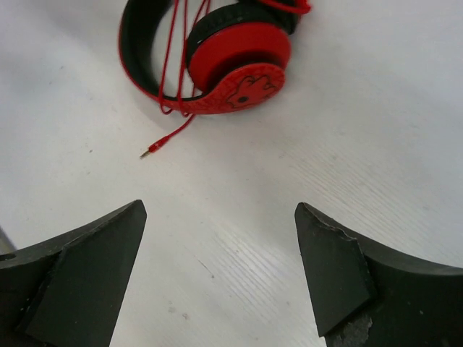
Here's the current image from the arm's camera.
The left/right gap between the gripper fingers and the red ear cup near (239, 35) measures 11 mm to the right.
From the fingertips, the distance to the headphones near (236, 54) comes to 121 mm.
